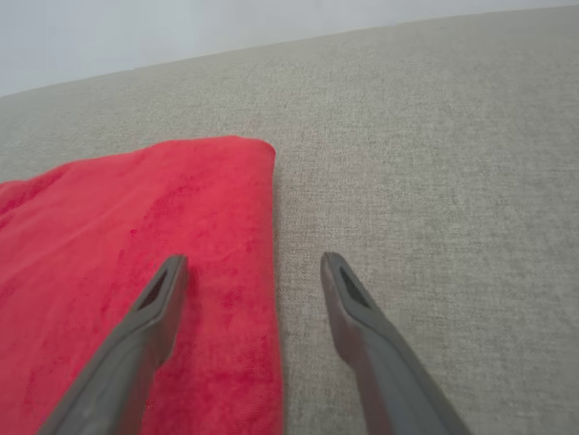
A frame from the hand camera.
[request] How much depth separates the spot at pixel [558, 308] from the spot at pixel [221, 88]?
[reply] 16.4 cm.
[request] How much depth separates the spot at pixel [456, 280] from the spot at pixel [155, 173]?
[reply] 2.6 cm.
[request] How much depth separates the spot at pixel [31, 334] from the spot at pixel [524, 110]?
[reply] 7.8 cm.
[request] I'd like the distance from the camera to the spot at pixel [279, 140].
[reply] 19.8 cm.
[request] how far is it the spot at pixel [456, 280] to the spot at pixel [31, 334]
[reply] 14.5 cm.
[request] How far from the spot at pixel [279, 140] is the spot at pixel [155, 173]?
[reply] 7.8 cm.
